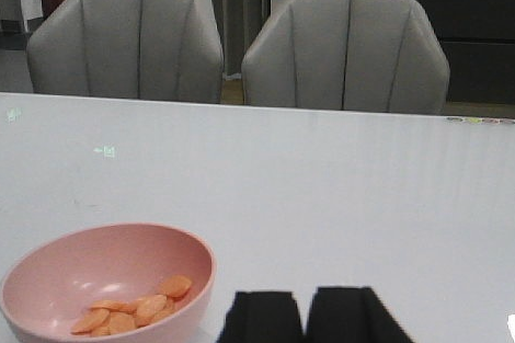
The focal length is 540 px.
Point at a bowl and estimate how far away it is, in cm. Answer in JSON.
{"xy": [115, 261], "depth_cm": 40.8}
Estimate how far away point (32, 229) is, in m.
0.52
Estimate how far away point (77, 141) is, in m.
0.74
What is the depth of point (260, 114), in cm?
88.1
